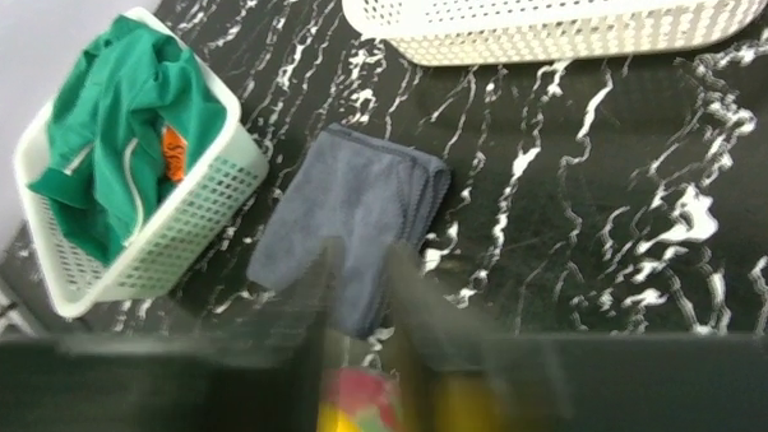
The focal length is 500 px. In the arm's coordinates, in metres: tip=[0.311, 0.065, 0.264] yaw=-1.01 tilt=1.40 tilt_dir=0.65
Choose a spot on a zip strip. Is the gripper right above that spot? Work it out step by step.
Zip strip: at (132, 145)
Going straight down, the gripper lands at: (534, 367)
Gap right in the picture ≈ -0.344 m
Gap up in the picture ≈ 0.229 m
Picture right, in the arm's axes = (cos(yaw), sin(yaw)) = (cos(-1.01), sin(-1.01)) = (0.532, -0.847)
Picture up, in the arm's axes = (-sin(yaw), cos(yaw)) = (0.847, 0.532)
Move = gap right * picture right + gap up * picture up = -0.344 * (0.532, -0.847) + 0.229 * (0.847, 0.532) = (0.011, 0.413) m
New position = tip + move = (0.311, 0.065) + (0.011, 0.413) = (0.322, 0.478) m
Distance to move = sqrt(0.011^2 + 0.413^2) = 0.413 m
Lined up (within 0.02 m)? 0.413 >= 0.02, so no
